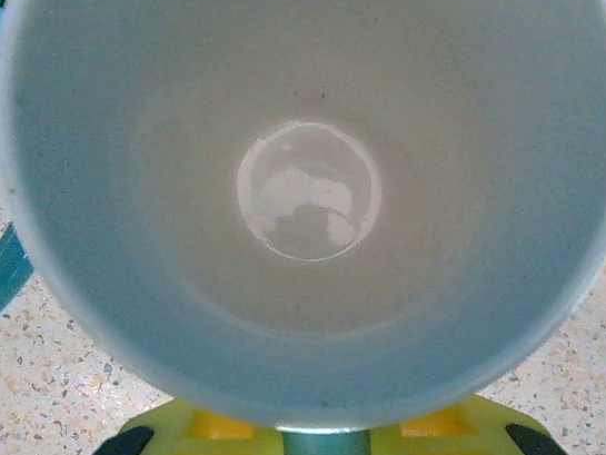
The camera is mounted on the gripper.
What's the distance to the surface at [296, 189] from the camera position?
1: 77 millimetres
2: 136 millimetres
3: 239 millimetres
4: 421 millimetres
2
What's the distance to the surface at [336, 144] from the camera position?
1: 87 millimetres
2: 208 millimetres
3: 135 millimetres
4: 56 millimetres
3
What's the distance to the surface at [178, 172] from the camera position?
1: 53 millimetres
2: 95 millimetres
2
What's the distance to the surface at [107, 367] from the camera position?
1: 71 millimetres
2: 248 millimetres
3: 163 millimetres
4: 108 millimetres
3
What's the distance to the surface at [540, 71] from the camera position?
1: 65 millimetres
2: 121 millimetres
1
